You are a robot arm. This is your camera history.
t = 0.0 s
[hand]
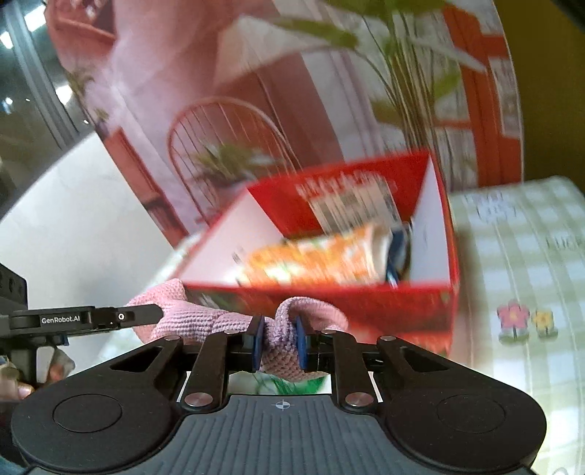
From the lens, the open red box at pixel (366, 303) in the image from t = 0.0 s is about 194 mm away.
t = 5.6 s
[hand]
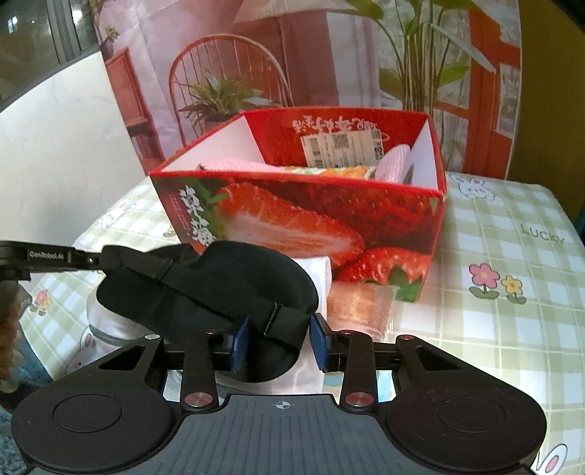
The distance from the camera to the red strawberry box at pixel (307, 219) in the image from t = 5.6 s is 236 mm.
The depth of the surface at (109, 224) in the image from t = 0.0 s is 1071 mm.
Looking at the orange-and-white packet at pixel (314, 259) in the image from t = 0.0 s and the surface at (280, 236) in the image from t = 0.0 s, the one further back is the surface at (280, 236) in the image from t = 0.0 s.
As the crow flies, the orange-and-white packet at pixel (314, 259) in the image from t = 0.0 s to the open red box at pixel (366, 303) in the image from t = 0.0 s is 137 mm.
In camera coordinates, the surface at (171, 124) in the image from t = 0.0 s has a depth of 671 mm.
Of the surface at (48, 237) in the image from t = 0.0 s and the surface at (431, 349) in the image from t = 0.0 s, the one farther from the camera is the surface at (48, 237) in the image from t = 0.0 s.
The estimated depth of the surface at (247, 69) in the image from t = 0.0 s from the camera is 481 mm.
